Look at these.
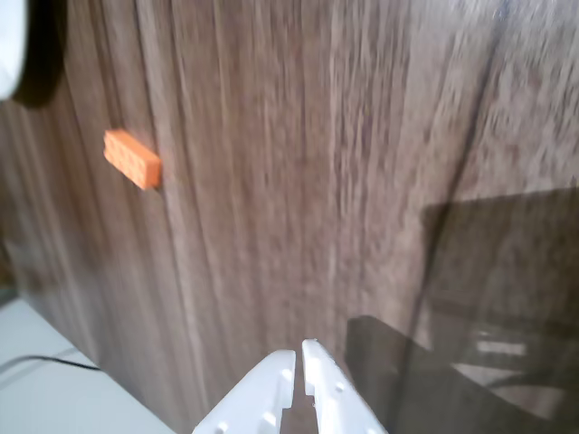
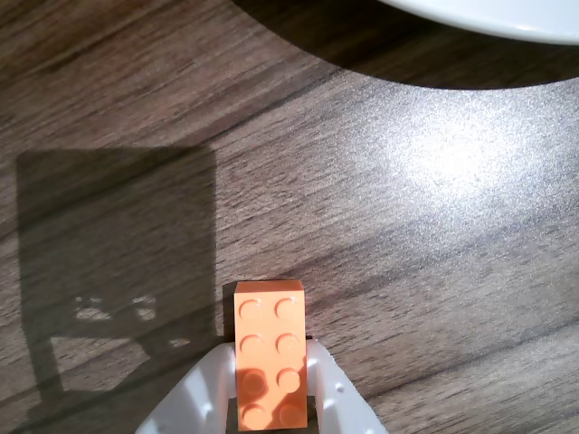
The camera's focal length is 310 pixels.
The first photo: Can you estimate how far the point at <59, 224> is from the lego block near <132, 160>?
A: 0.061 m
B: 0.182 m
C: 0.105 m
B

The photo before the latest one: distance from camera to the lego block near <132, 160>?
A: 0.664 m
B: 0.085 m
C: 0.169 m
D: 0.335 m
C

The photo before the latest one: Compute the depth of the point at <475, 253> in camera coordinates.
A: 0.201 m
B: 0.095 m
B

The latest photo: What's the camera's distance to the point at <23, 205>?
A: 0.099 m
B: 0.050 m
A

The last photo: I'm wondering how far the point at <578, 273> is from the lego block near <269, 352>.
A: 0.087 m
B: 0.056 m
A

